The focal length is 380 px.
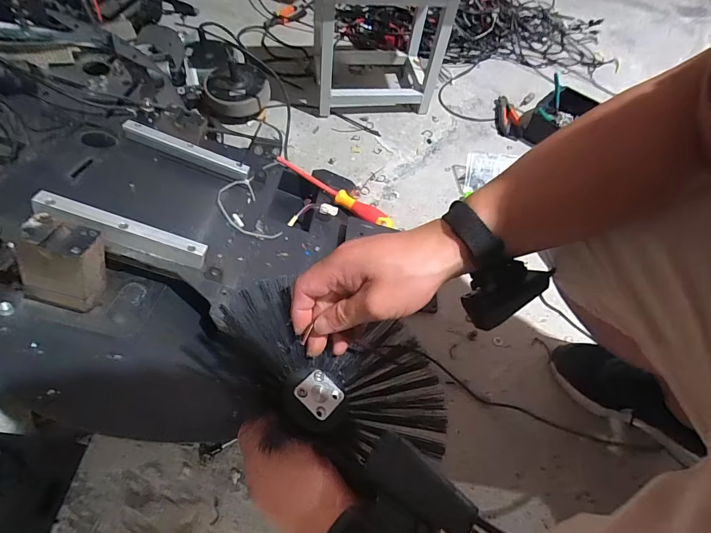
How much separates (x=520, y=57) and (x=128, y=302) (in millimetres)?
1259

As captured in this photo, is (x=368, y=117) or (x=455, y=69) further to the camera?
(x=455, y=69)

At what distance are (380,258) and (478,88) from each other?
992 mm

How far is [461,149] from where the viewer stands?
93.3cm

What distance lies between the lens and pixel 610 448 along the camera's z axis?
0.58 metres

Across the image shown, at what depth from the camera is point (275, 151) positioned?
2.766 feet

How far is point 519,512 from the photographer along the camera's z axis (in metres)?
0.53

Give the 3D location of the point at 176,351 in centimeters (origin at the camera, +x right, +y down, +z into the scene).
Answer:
(-20.1, 9.5, 42.8)

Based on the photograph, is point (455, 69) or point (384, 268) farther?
point (455, 69)

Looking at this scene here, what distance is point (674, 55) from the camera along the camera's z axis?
1292mm

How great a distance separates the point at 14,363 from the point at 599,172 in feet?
1.77

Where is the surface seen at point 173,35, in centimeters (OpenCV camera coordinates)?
(-40.5, -51.5, 85.4)

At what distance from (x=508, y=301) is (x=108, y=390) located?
38.2cm

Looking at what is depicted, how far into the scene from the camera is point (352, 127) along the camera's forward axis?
0.94 metres

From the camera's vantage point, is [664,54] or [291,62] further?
[664,54]

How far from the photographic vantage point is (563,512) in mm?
532

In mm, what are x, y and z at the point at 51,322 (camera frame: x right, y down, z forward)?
(-313, 57, 395)

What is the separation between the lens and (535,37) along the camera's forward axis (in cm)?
123.1

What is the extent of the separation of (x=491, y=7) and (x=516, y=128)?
46.4 cm

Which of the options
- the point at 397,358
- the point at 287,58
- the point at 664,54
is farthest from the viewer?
the point at 664,54

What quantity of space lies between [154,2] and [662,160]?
4.315 ft

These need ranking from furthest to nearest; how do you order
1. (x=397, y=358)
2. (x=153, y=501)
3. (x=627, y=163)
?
(x=153, y=501) → (x=397, y=358) → (x=627, y=163)

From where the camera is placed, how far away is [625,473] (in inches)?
22.22
